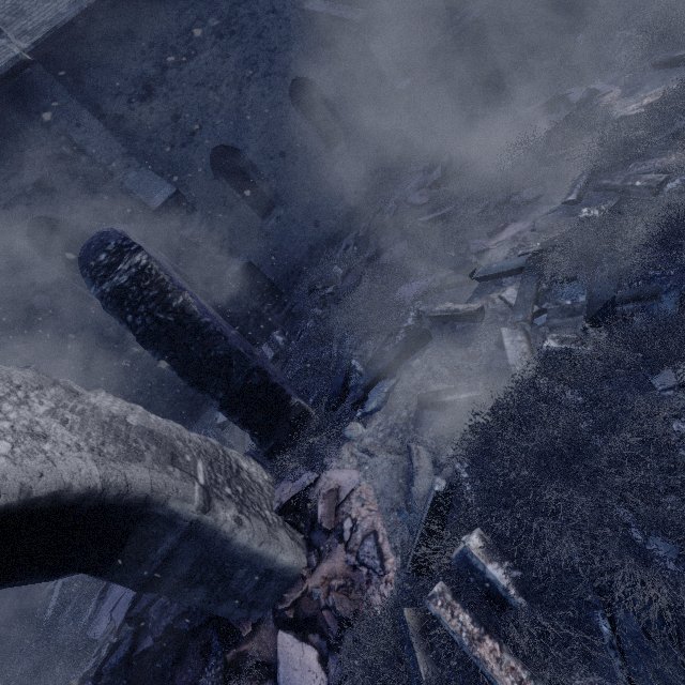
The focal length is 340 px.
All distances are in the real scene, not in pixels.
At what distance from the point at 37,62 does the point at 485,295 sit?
9307mm

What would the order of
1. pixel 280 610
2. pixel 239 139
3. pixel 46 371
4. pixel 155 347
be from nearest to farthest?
pixel 280 610 → pixel 155 347 → pixel 46 371 → pixel 239 139

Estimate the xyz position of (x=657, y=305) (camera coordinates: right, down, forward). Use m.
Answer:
(2.53, -0.30, 2.75)

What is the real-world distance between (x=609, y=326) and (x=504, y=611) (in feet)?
8.24

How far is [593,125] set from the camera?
5656mm

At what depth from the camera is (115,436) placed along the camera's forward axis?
2893mm

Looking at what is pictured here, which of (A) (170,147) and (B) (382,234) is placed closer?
(B) (382,234)

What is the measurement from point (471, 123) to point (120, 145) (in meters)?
8.20

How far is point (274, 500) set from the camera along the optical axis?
4176mm

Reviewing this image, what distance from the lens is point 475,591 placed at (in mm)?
2389

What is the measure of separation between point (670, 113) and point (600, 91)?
111 inches

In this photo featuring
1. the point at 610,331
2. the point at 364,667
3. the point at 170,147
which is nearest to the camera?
the point at 364,667

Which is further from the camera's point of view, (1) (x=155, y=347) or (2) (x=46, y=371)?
(2) (x=46, y=371)

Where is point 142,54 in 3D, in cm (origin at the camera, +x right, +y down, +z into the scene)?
(-437, -632, 750)

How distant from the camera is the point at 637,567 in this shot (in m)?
1.98

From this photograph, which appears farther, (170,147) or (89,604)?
(170,147)

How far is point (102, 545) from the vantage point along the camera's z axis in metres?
2.60

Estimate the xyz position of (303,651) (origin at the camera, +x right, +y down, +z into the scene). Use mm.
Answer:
(-341, 2698, 2992)

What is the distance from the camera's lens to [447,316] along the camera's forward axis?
4.79 metres

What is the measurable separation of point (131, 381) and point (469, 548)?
8336 mm

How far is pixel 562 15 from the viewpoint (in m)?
8.05

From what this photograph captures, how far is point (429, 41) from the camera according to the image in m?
9.81

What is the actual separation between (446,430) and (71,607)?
7.18 meters
